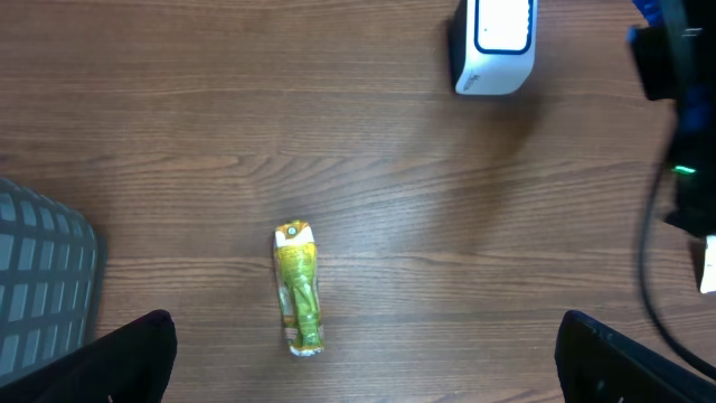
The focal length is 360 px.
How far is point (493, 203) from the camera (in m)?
0.48
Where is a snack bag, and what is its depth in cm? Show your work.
Location: (294, 245)
Edge pixels: (292, 222), (303, 356)
Size in the image = √((303 − 292)² + (356 − 222)²) = 134 px
Physical size ≈ 13.8 cm
Distance from the camera = focal length × physical size ÷ size in the image = 360 × 13.8 ÷ 134 = 37.1 cm
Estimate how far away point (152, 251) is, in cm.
41.1
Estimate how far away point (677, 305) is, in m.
0.48
